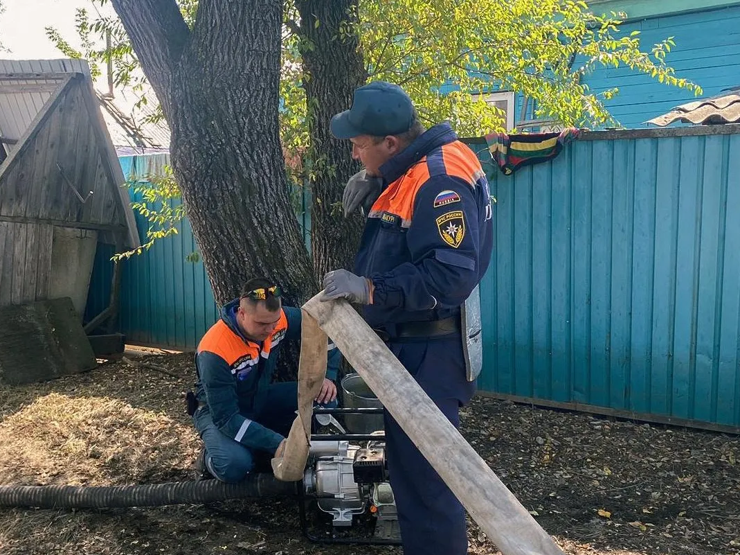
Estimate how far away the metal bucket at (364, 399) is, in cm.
382.2
